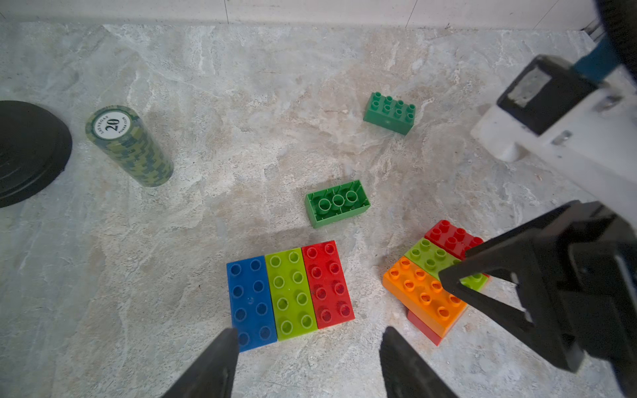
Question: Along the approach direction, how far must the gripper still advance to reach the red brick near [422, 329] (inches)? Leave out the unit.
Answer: 2.9

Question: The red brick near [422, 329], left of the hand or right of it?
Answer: right

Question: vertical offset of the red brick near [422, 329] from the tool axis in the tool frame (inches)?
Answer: down by 3.8

